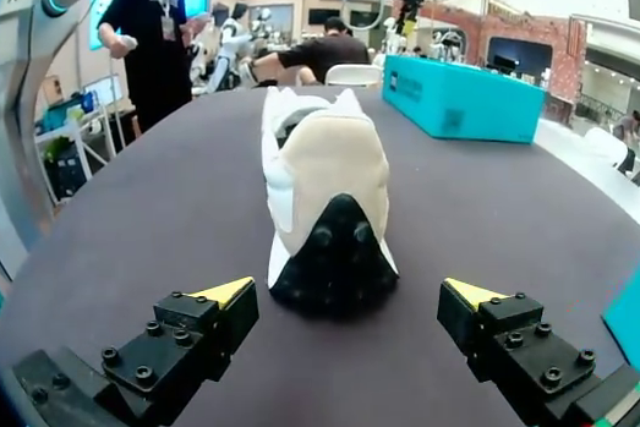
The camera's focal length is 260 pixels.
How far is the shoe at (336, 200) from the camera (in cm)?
15.0
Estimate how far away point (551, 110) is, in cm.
457.8
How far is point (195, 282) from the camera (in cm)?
16.5
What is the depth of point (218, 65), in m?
2.75
